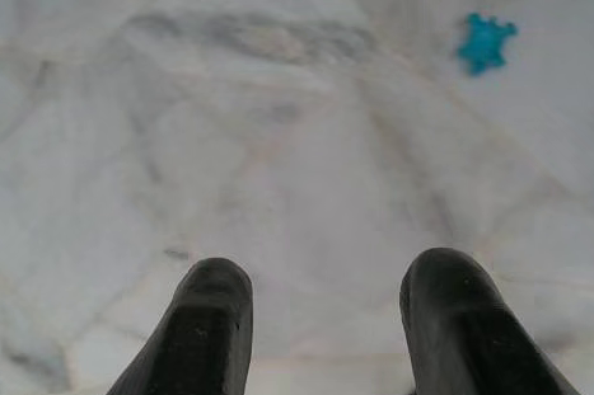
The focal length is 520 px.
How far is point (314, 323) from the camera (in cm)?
67.0
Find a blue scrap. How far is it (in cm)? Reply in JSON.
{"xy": [486, 43], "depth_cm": 76.1}
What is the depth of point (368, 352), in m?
0.66
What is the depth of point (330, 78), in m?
0.77
